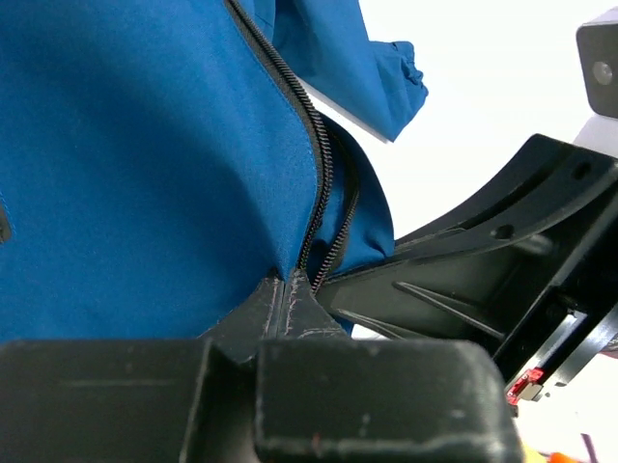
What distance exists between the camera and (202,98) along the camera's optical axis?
0.417 feet

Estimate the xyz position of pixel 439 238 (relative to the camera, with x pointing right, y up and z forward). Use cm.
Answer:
(5.7, -0.1, 15.7)

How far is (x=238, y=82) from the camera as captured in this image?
0.13 metres

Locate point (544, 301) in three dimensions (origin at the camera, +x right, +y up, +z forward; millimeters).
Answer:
(93, -25, 144)

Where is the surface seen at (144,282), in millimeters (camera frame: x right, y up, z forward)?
(-64, -19, 154)

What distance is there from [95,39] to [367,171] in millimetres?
106

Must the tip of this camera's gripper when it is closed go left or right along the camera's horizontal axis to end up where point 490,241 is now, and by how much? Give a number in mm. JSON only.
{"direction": "right", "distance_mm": 77}

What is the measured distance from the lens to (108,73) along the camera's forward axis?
0.12m

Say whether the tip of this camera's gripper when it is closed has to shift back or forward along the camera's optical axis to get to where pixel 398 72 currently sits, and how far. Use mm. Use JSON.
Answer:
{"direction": "forward", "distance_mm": 479}

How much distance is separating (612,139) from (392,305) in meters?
0.11

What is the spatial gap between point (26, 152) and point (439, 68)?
0.71 metres

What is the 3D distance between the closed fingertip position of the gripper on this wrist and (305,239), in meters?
0.02

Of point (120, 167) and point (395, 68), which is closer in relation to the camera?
point (120, 167)

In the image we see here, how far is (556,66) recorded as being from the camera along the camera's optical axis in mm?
591

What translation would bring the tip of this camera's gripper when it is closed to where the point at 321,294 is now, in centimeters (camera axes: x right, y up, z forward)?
(1.3, -0.8, 0.9)

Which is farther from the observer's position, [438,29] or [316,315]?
[438,29]

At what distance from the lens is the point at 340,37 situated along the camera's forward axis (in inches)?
16.91

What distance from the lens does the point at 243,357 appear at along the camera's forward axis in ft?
0.21

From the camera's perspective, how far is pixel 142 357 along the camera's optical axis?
1.32 inches

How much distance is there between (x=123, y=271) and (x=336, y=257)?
3.42 inches

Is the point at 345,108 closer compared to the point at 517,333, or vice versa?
the point at 517,333

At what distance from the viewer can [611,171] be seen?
0.12 metres

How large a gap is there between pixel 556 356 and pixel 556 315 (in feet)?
0.06

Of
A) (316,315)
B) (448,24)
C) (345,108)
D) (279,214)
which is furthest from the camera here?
(448,24)

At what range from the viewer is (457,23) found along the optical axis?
26.29 inches

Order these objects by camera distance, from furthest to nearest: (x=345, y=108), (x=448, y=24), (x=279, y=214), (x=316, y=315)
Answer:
(x=448, y=24), (x=345, y=108), (x=279, y=214), (x=316, y=315)

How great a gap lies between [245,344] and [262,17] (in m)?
0.36
